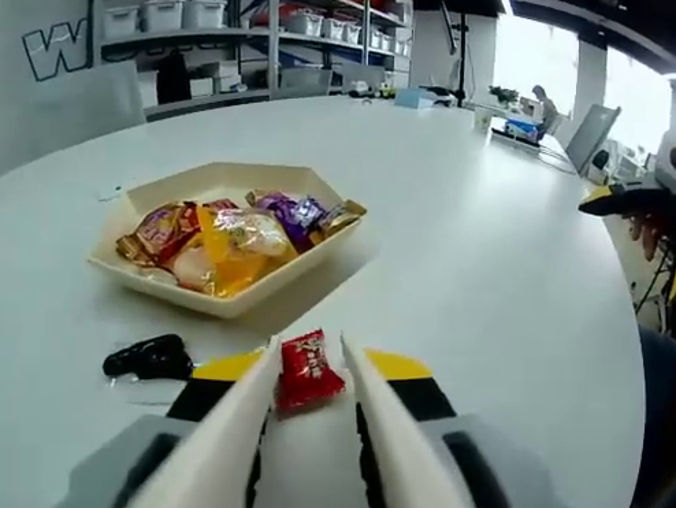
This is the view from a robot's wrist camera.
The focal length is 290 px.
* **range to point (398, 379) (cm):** 8.3
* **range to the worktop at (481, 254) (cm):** 24.1
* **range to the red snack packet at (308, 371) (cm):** 12.8
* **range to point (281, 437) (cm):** 11.0
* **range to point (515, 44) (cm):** 346.5
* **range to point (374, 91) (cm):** 139.6
